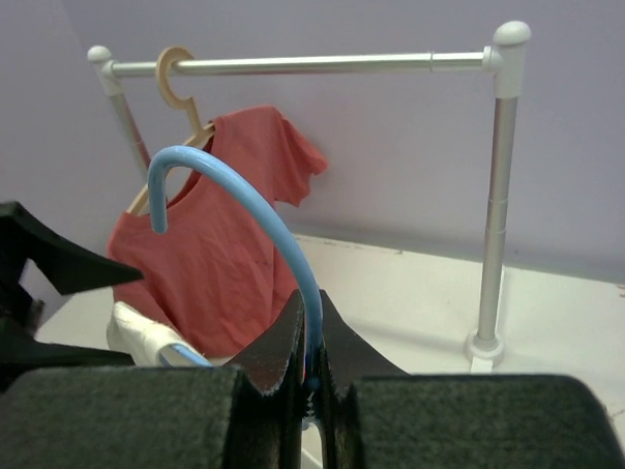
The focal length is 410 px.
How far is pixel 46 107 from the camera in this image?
0.833m

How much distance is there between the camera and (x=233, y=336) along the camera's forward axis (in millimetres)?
695

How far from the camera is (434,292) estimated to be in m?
0.756

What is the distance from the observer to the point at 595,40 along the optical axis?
0.539 meters

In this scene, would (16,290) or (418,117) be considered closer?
(16,290)

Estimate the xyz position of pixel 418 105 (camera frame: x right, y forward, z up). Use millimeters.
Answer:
(178, 684, 217)

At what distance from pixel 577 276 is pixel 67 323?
1006mm

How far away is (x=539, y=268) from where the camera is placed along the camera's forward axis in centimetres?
76.8

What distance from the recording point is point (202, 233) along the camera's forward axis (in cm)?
61.0

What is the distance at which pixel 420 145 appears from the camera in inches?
28.70

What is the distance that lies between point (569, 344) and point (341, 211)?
19.17 inches

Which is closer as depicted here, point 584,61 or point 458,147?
point 584,61

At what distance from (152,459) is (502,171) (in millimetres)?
470

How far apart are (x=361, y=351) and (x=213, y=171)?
0.055 metres

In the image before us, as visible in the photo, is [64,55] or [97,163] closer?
[64,55]

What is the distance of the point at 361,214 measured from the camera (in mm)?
882

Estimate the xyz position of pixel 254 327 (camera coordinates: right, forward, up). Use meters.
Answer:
(-0.101, 0.702, -0.161)

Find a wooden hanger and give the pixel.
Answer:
(162, 81)
